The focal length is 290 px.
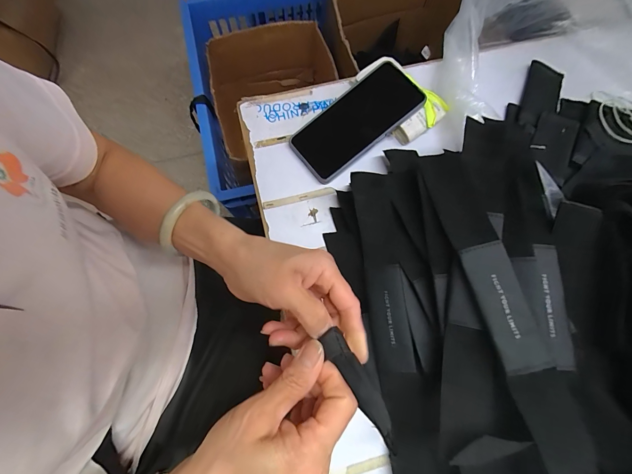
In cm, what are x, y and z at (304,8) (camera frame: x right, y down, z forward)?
(-3.4, -67.8, 85.5)

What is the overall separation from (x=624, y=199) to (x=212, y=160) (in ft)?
2.229

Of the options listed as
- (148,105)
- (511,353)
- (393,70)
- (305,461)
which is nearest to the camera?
(305,461)

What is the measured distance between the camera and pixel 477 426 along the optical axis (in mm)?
224

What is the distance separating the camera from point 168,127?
49.74 inches

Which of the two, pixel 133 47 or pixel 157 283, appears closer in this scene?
pixel 157 283

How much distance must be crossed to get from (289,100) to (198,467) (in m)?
0.391

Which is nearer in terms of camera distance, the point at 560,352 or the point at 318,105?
the point at 560,352

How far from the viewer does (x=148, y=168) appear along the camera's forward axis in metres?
0.291

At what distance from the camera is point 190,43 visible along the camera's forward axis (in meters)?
0.730

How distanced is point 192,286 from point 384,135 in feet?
0.996

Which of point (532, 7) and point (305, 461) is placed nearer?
point (305, 461)

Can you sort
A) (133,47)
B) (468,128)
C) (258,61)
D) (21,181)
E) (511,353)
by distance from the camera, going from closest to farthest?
1. (21,181)
2. (511,353)
3. (468,128)
4. (258,61)
5. (133,47)

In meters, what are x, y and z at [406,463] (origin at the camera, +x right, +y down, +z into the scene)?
(0.087, 0.219, 0.279)

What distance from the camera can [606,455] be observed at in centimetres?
23.8

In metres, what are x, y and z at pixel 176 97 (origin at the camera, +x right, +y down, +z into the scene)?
(-0.602, -0.604, 1.248)

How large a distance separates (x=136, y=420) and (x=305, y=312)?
0.233 meters

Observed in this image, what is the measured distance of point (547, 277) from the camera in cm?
25.2

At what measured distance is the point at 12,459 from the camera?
0.160 metres

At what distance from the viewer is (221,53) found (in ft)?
2.863

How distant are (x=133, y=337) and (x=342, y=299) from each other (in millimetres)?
196

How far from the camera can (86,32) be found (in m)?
1.556

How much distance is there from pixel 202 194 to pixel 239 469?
0.710 ft
